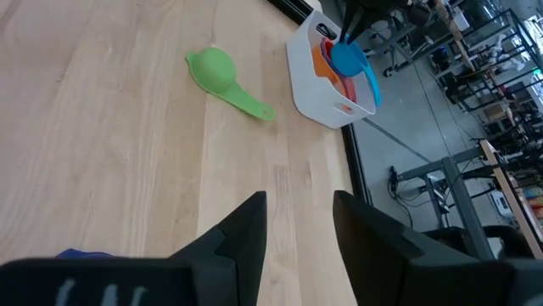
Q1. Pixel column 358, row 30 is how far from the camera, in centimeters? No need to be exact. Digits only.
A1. 44

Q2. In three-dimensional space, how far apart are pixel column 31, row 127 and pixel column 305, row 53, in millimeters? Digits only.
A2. 384

